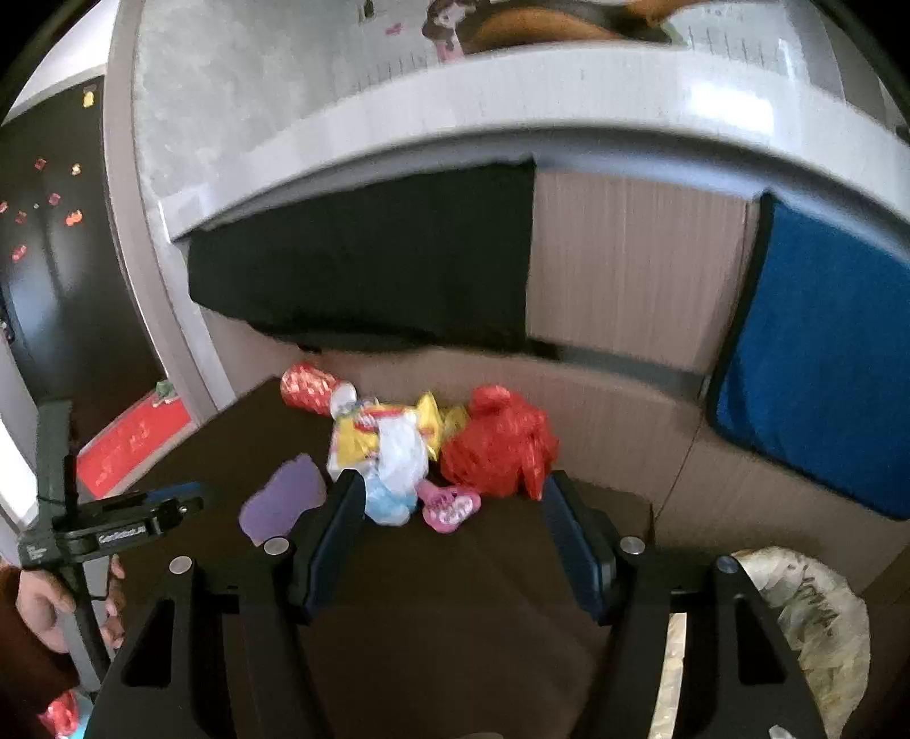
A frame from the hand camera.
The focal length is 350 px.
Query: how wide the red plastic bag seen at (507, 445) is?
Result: 8.4 centimeters
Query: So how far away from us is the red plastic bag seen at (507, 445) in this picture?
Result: 27.3 centimeters
